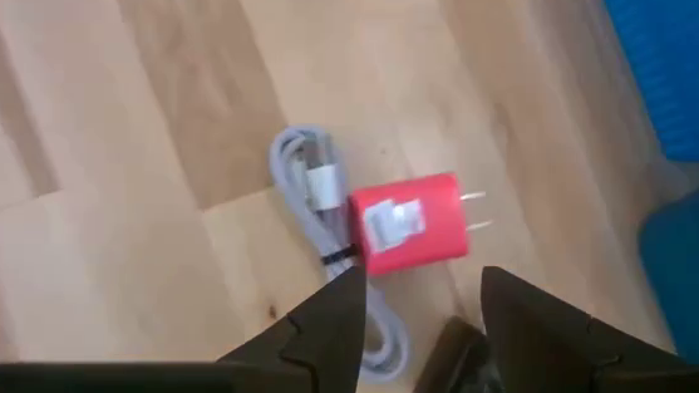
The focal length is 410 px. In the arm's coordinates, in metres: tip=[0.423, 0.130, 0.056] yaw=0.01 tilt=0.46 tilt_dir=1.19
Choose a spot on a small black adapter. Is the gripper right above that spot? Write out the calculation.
Small black adapter: pixel (458, 362)
Going straight down, the gripper lands at: (396, 270)
Offset right in the image ≈ 0.029 m
Offset up in the image ≈ -0.038 m
Image right, in the arm's axes = (cos(yaw), sin(yaw)) = (cos(0.01), sin(0.01)) = (1.000, 0.010)
Image up, in the arm's axes = (-sin(yaw), cos(yaw)) = (-0.010, 1.000)
Move = offset right × image right + offset up × image up = 0.029 × (1.000, 0.010) + (-0.038) × (-0.010, 1.000) = (0.029, -0.038) m
Goal = tip + move = (0.423, 0.130) + (0.029, -0.038) = (0.452, 0.092) m
Distance to move = √(0.029² + (-0.038)²) = 0.048 m
Lined up (within 0.02 m)? 0.048 ≥ 0.02, so no
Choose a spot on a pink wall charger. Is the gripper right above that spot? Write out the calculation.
Pink wall charger: pixel (410, 222)
Going straight down, the gripper lands at: (396, 270)
Offset right in the image ≈ 0.004 m
Offset up in the image ≈ 0.017 m
Image right, in the arm's axes = (cos(yaw), sin(yaw)) = (cos(0.01), sin(0.01)) = (1.000, 0.010)
Image up, in the arm's axes = (-sin(yaw), cos(yaw)) = (-0.010, 1.000)
Move = offset right × image right + offset up × image up = 0.004 × (1.000, 0.010) + 0.017 × (-0.010, 1.000) = (0.004, 0.017) m
Goal = tip + move = (0.423, 0.130) + (0.004, 0.017) = (0.427, 0.147) m
Distance to move = √(0.004² + 0.017²) = 0.017 m
Lined up (within 0.02 m)? 0.017 < 0.02, so yes
